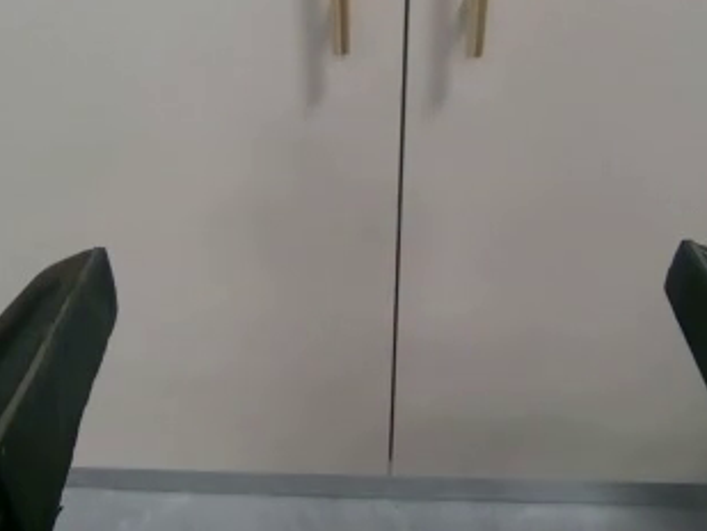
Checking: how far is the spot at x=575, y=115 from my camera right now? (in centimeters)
51.4 cm
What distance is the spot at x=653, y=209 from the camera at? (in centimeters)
55.7 cm
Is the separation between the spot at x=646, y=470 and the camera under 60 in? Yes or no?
yes
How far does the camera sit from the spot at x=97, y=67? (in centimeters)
50.0 cm
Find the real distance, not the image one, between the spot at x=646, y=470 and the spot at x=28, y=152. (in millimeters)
630 mm
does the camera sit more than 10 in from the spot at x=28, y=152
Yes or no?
yes
